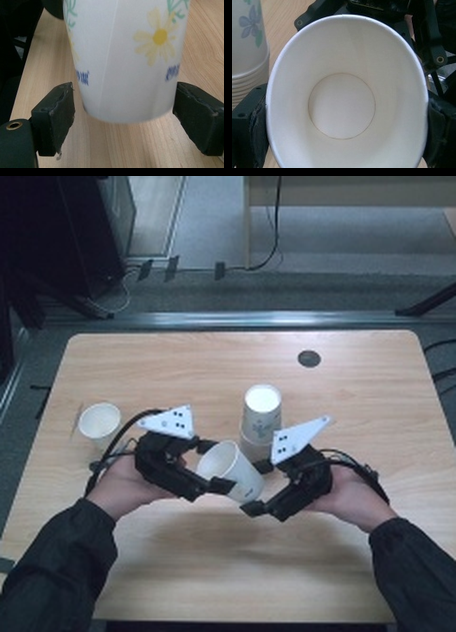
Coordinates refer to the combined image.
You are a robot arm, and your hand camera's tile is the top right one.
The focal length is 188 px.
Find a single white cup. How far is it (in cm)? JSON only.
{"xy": [343, 106], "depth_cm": 13.0}
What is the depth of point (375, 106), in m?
0.120
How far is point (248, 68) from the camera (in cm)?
15.3
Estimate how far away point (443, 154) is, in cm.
7.0
